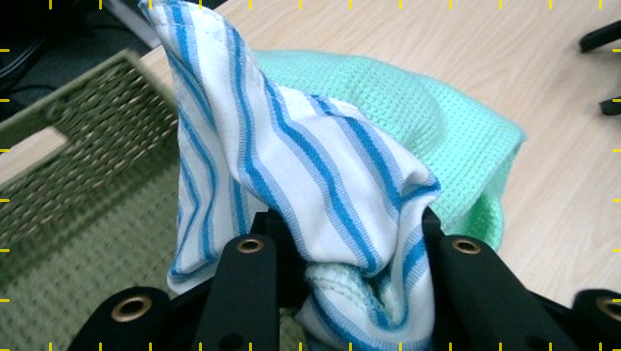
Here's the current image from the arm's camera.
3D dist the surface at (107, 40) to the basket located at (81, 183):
133.2 cm
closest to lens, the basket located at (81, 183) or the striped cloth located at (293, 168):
the striped cloth
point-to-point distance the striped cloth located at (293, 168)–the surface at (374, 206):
2.3 cm
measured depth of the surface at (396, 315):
7.1 cm
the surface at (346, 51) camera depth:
41.1 cm
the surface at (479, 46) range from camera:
40.7 cm
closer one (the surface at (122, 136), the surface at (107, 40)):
the surface at (122, 136)
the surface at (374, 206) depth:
8.1 cm
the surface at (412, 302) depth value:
6.8 cm
